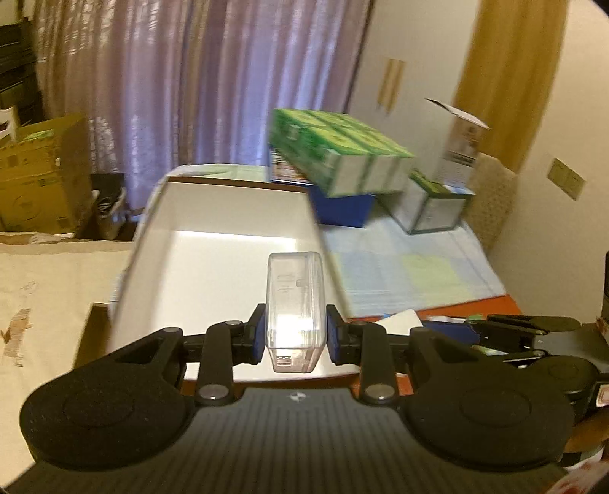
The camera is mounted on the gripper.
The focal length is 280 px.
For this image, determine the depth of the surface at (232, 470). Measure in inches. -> 1.5
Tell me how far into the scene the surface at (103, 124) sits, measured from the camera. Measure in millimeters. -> 1215
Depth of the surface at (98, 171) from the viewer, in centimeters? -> 138.5
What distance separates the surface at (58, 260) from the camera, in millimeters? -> 675
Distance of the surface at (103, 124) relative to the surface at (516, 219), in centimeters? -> 209.5
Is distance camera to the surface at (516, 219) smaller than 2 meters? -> Yes.
